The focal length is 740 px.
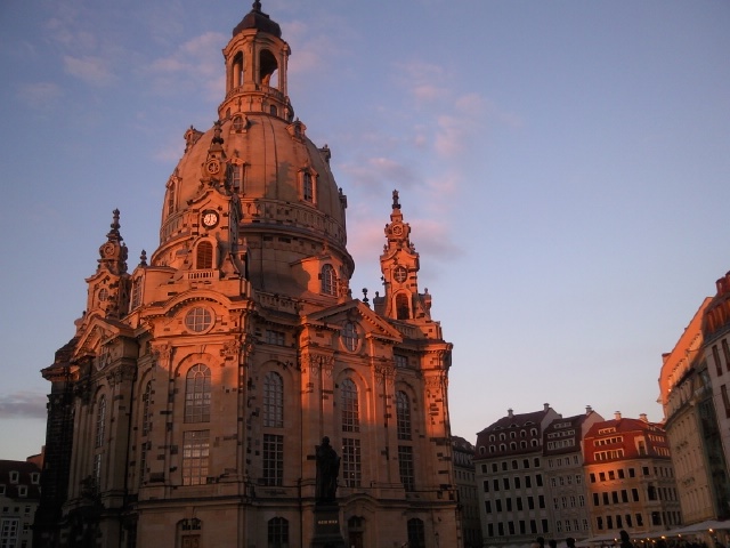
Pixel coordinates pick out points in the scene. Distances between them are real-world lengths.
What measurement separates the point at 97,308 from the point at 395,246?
2811 cm

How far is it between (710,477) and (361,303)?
28108 mm

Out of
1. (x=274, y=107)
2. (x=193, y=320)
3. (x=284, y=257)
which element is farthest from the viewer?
(x=274, y=107)

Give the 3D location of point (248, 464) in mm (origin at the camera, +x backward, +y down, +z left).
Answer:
(-49625, 12817, 7890)

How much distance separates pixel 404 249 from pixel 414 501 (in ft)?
77.4

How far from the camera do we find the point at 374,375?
58.6 m

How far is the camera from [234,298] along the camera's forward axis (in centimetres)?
5147

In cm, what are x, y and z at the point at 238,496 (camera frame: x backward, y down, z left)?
(-4662, 1407, 799)

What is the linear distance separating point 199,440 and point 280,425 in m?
6.32

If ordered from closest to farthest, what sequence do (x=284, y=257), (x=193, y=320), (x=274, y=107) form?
(x=193, y=320) < (x=284, y=257) < (x=274, y=107)

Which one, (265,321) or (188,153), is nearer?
(265,321)

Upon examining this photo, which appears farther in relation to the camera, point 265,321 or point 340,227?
point 340,227

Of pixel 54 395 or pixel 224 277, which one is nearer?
pixel 224 277

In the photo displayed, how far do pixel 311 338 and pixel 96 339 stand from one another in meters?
18.8

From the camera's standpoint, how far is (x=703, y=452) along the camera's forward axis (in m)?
51.9

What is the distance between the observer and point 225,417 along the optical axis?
49.0 m

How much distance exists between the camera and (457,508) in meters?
59.9

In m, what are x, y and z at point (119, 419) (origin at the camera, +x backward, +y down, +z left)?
(-54.00, 10.68, 18.05)

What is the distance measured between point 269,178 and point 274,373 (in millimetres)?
20198

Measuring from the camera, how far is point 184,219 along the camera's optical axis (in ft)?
216

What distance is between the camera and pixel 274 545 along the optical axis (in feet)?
162

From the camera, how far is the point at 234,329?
50750 millimetres

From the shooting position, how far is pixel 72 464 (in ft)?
196
